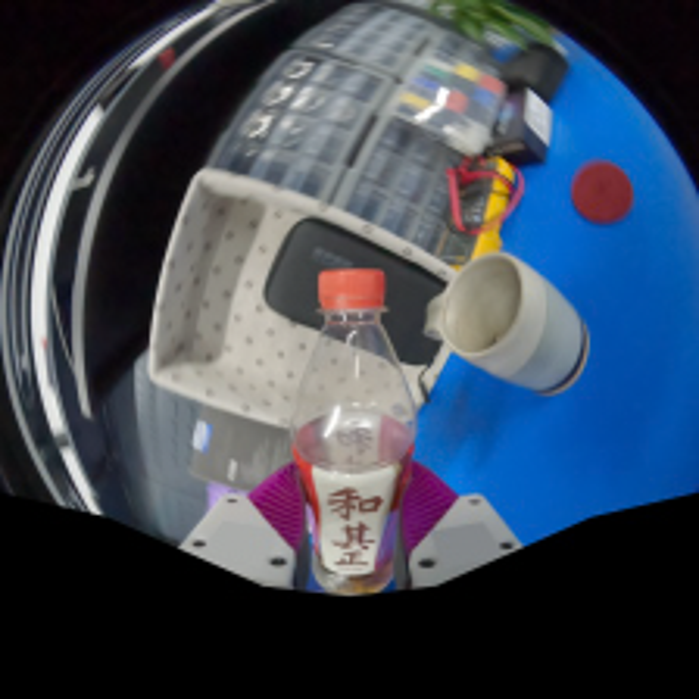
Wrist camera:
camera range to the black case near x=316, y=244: 248 mm.
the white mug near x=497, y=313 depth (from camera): 187 mm.
